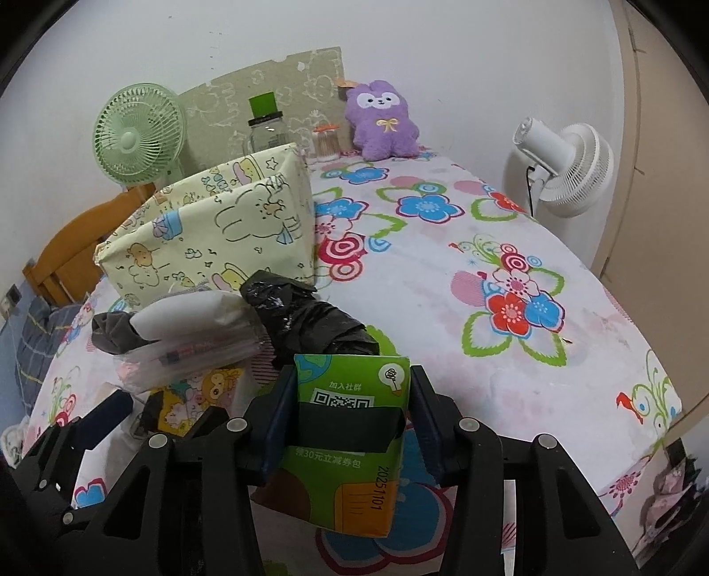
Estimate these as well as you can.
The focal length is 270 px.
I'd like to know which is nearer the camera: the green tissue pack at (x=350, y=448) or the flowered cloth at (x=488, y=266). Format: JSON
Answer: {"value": "green tissue pack"}
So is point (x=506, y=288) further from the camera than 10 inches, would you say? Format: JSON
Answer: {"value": false}
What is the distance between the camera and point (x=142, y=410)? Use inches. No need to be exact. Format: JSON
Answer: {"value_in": 5}
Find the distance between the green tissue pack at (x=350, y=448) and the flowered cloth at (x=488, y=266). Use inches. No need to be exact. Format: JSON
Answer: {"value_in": 7}
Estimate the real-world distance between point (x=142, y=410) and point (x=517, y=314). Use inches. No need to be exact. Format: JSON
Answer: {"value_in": 11}
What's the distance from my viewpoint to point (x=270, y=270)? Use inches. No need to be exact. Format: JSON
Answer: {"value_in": 8}
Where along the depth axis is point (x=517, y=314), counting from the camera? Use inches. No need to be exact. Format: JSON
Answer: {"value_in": 7}
